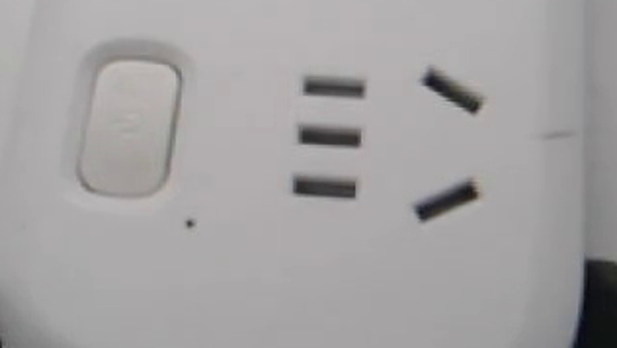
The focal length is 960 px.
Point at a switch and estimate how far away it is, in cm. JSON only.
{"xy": [127, 143], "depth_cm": 11.7}
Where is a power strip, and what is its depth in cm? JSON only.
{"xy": [287, 202], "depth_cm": 11.2}
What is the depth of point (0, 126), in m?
0.153
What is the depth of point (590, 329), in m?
0.113
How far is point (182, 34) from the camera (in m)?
0.121
